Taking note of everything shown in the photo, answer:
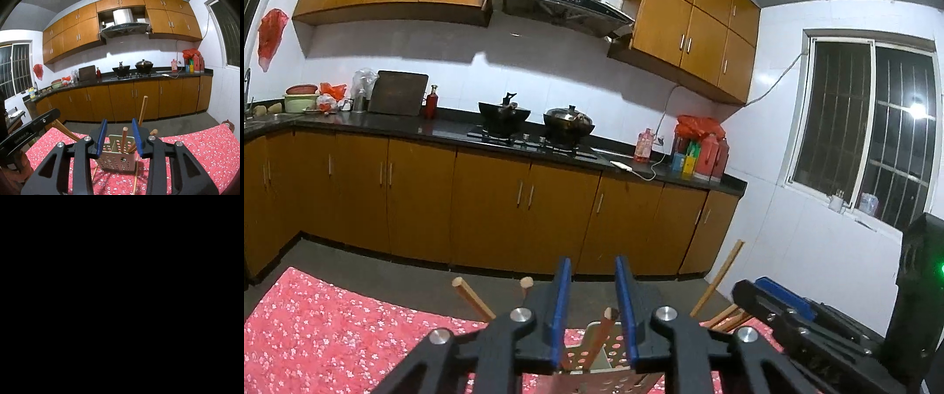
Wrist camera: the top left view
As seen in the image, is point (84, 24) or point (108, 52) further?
point (108, 52)

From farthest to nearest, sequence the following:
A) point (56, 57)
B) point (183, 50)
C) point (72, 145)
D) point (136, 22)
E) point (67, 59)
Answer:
1. point (67, 59)
2. point (56, 57)
3. point (183, 50)
4. point (136, 22)
5. point (72, 145)

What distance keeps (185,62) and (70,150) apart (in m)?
2.143

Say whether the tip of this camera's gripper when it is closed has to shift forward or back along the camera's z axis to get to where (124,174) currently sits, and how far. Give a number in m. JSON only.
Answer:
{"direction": "forward", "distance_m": 0.110}

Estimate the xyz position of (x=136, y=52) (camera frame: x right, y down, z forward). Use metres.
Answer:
(0.323, -0.890, 1.668)

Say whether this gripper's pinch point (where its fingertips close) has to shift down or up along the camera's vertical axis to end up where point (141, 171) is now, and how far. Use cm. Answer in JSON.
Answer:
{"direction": "down", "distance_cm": 22.4}

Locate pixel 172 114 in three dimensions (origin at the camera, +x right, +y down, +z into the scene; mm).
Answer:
(920, 290, 1397)

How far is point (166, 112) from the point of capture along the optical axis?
1.404 metres

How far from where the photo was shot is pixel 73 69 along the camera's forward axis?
1.975m

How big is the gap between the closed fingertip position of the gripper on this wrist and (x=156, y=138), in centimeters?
6.4

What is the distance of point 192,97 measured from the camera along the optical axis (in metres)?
1.228

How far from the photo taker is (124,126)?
150.8 centimetres

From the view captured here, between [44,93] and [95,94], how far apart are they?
124.3cm

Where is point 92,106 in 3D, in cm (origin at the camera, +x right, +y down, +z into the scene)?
(-47.7, 16.3, 155.3)

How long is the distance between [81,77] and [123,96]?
3.704 ft

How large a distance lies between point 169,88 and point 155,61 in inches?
28.26

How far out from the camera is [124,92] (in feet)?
4.525

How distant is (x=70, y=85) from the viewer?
1708mm

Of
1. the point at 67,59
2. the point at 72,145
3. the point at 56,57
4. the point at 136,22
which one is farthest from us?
the point at 67,59

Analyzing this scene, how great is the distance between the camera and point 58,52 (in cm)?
150.7

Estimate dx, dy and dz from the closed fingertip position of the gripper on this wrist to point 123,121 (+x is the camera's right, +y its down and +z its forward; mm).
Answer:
(57, 371, 1443)

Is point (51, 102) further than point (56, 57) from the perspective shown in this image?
No

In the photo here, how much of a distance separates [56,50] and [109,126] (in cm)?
196.7

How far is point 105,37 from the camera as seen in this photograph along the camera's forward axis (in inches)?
59.77

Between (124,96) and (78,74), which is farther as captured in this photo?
(78,74)

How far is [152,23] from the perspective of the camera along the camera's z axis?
1111 mm

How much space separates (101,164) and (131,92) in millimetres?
1181
